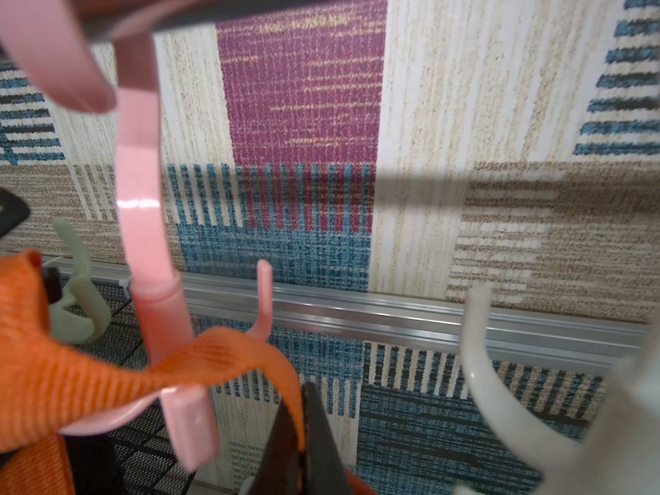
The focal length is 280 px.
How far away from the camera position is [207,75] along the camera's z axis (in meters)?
0.230

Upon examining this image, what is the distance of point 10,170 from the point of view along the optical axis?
28.9cm

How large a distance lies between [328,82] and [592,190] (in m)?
0.222

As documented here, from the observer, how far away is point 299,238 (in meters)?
0.288

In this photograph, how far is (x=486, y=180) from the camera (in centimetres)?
24.6

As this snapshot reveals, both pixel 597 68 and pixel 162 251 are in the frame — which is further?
pixel 597 68

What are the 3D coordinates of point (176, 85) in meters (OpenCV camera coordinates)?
(-0.140, -0.137, 0.236)

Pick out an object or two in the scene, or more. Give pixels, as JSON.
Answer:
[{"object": "pink hook", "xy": [182, 411]}]

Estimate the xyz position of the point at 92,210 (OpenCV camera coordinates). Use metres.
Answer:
(-0.288, -0.041, 0.304)

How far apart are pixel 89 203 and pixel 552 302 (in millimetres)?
501

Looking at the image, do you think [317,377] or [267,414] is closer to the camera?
[317,377]

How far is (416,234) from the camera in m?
0.271

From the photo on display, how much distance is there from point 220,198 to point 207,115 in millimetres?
74

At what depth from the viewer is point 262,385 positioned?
0.393 meters

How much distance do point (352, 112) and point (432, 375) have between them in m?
0.280

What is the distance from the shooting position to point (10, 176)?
293 millimetres

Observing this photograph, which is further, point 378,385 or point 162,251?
point 378,385

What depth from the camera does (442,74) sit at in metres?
0.217
